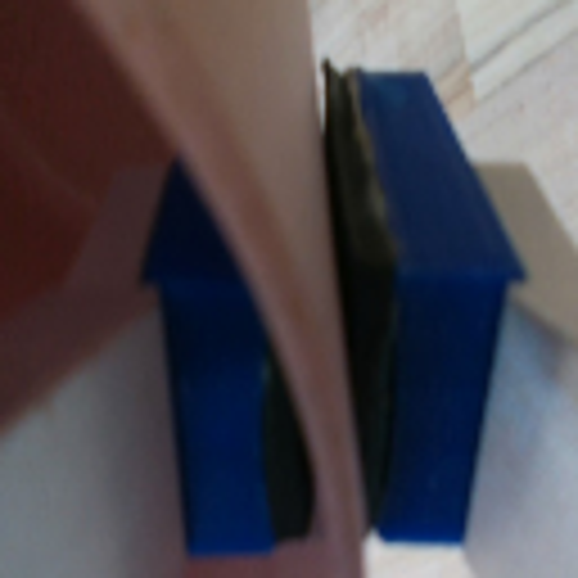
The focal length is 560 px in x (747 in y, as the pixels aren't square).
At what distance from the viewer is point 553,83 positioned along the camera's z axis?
0.303m

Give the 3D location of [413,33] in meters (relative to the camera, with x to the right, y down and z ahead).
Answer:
(0.066, -0.101, 0.299)

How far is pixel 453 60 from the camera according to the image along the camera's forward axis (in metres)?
0.302

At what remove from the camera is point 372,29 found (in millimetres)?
300

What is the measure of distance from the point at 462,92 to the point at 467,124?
14 millimetres

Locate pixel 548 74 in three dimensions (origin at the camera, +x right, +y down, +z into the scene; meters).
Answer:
(0.139, -0.085, 0.301)

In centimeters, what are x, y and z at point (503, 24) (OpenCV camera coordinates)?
(11.2, -10.3, 29.4)

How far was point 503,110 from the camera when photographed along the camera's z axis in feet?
1.015

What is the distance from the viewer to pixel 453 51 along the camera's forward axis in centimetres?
30.1

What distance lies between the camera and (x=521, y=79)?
0.303 meters

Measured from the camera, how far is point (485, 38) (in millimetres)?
297

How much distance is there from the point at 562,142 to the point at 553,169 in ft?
0.040

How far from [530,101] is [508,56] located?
0.077ft

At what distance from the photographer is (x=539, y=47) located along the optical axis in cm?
29.6

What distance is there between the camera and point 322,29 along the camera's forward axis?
0.991 ft
